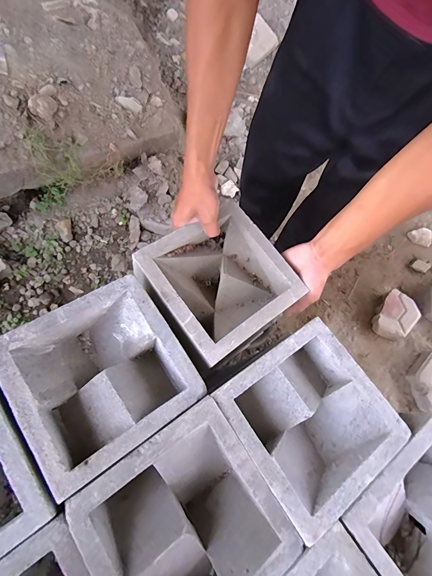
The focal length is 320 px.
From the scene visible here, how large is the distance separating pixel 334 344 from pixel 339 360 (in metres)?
0.024

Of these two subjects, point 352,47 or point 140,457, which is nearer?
point 140,457

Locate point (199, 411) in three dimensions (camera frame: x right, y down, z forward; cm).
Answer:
(-2.1, 15.4, 40.5)

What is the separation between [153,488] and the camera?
1.317 ft

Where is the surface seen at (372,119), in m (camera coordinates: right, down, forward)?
(0.237, -0.256, 0.474)

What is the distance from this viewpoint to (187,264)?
51.5cm

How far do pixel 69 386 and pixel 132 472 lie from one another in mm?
131

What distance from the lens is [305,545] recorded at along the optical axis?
1.249ft

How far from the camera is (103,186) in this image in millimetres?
1064

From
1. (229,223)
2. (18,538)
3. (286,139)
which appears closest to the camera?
(18,538)

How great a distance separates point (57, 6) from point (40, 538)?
1.330 metres

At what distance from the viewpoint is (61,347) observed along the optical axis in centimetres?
43.9

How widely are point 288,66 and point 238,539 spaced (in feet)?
2.197

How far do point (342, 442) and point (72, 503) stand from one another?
355 mm

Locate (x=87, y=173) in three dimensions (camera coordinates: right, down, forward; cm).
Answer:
(-39.4, -35.3, 96.4)

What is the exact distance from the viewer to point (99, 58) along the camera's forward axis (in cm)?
96.0

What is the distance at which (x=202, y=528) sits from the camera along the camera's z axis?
1.337 feet

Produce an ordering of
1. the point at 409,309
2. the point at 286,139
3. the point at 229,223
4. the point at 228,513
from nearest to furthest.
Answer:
the point at 228,513, the point at 229,223, the point at 286,139, the point at 409,309

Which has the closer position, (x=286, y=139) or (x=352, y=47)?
(x=352, y=47)

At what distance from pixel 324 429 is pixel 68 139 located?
3.029 feet

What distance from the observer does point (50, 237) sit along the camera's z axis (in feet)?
3.279

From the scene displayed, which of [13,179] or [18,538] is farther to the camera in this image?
[13,179]

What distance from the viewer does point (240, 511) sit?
0.409m
